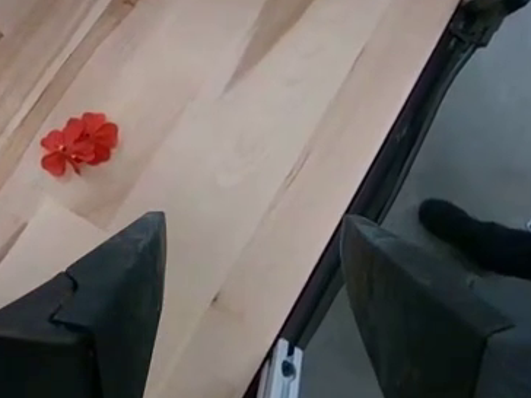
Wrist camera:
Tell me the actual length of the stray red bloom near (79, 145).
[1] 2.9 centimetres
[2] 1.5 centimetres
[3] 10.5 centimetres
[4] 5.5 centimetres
[4] 5.5 centimetres
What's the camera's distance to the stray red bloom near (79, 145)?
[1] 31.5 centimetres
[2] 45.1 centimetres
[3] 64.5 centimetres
[1] 31.5 centimetres
